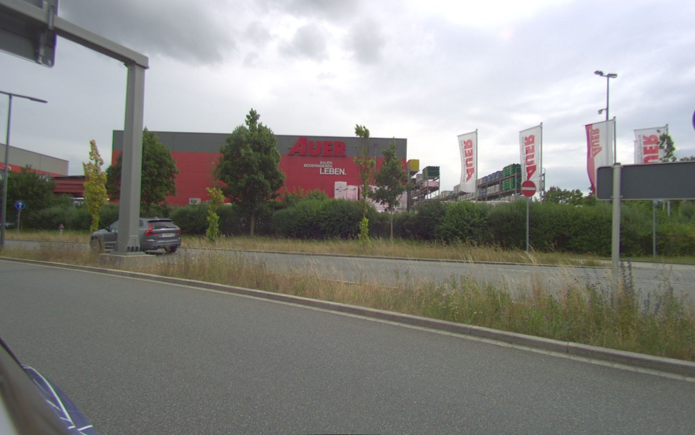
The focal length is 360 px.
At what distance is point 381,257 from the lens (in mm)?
13822

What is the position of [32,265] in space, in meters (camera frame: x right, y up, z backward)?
(-10.16, -1.57, -11.83)

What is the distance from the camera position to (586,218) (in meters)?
16.4

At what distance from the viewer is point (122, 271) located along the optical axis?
33.1 ft

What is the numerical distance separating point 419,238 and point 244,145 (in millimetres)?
14607

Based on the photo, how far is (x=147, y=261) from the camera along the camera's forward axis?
11370 mm

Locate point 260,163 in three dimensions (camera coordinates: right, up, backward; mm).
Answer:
(-6224, 3912, -27605)

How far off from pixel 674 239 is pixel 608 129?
7.22 m

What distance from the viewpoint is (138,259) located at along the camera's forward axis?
1114cm

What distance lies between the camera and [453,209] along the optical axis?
65.8 ft

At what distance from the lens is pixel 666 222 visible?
51.1 ft

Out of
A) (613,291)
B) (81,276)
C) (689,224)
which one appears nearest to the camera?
(613,291)

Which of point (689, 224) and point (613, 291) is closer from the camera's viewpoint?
point (613, 291)

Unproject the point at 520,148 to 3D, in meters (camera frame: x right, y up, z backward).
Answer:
(11.32, 4.19, -22.95)

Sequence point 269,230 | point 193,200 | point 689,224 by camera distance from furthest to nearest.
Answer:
point 193,200
point 269,230
point 689,224

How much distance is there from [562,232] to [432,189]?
652 inches

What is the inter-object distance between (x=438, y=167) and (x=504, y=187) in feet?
19.4

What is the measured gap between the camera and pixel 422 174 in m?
34.7

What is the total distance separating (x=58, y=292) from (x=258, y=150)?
69.4 feet

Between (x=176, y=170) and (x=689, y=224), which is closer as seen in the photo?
(x=689, y=224)

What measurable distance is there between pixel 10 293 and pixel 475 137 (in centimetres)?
2356

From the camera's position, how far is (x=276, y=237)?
2859cm

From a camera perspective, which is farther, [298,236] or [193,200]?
[193,200]
